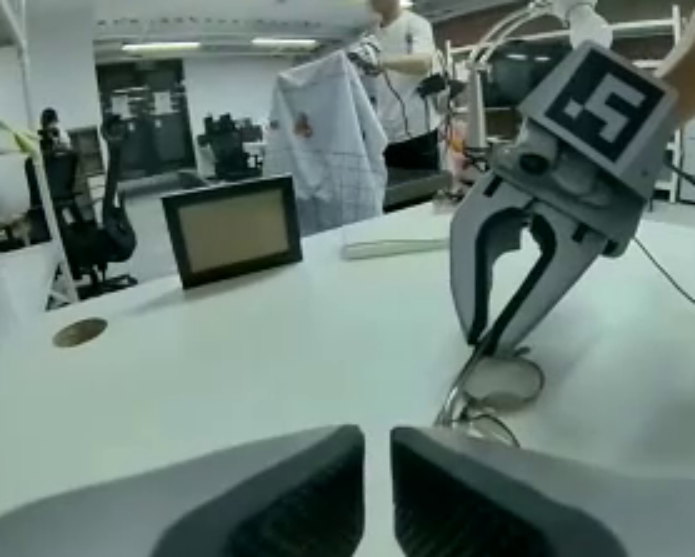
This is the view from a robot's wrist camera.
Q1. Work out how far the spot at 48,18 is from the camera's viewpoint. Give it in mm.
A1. That's 3215 mm.

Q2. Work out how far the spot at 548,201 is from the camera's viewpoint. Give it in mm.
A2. That's 214 mm.

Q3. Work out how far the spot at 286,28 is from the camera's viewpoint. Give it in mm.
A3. That's 4535 mm.

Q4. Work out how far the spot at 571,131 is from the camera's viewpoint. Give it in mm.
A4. That's 185 mm.

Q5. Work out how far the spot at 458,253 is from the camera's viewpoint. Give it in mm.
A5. That's 239 mm.

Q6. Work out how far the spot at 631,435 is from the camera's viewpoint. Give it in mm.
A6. That's 173 mm.

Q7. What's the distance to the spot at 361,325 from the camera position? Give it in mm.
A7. Approximately 325 mm.

